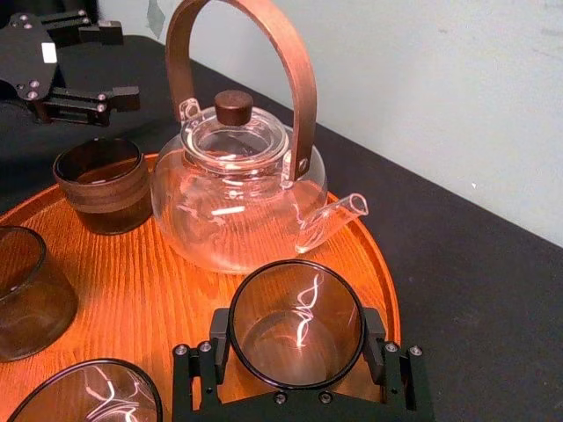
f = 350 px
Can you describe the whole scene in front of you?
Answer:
A round orange-brown tray on a dark surface holds a clear teapot and several tinted cups, one of which is between the jaws at the bottom of the view. Another black gripper is visible at the upper left, and a pale wall stands behind.
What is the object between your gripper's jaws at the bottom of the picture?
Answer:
It is a tinted, see-through cup with a dark rim.
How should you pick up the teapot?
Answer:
Grip it firmly by the arched handle over the top and lift slowly, keeping it level so the lid stays on.
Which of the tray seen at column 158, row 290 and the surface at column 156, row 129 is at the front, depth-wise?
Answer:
the tray seen at column 158, row 290
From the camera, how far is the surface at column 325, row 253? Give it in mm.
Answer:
296 mm
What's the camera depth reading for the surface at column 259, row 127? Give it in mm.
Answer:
258 mm
